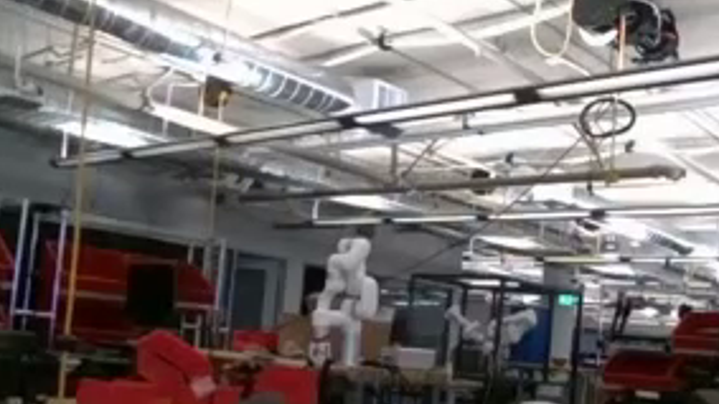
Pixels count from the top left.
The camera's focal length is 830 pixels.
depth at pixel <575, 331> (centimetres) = 477
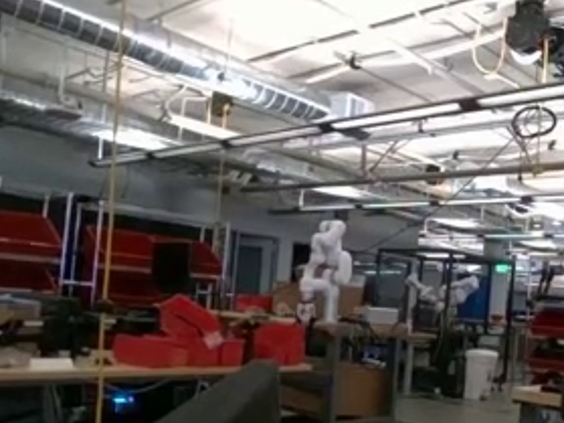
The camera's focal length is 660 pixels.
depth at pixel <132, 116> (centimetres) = 500
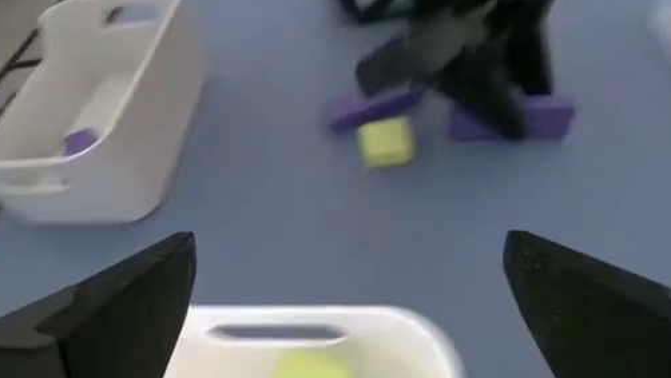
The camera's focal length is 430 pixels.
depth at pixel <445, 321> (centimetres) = 23
